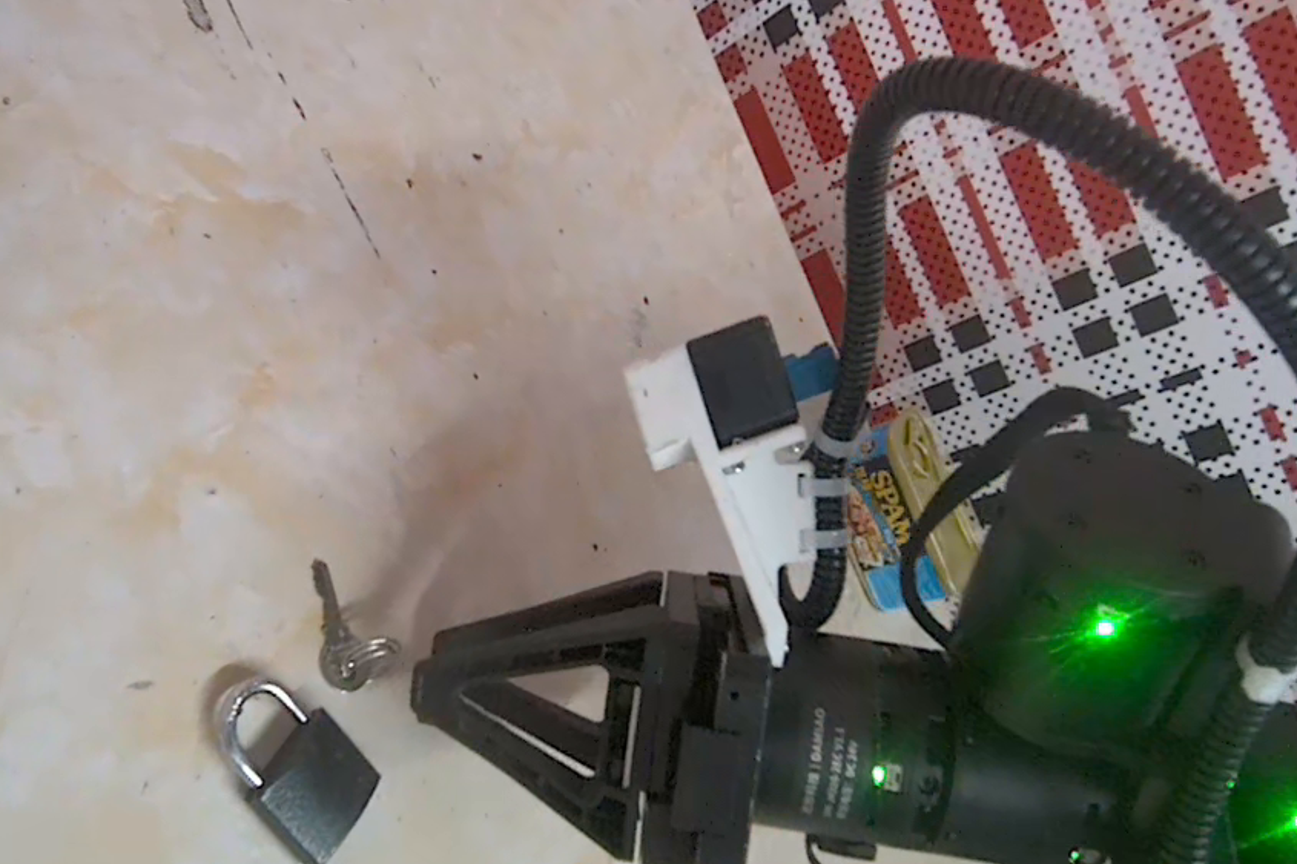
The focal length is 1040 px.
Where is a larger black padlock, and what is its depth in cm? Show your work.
Pixel: (312, 786)
Endpoints: (250, 799), (341, 727)
Apparent span = √((341 − 250)² + (799 − 727)²) = 116 px
Physical span ≈ 3.1 cm
Depth = focal length × physical span ÷ apparent span = 1040 × 3.1 ÷ 116 = 27.8 cm
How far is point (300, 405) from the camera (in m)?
0.344
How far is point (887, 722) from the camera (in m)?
0.293
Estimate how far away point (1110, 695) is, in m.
0.258
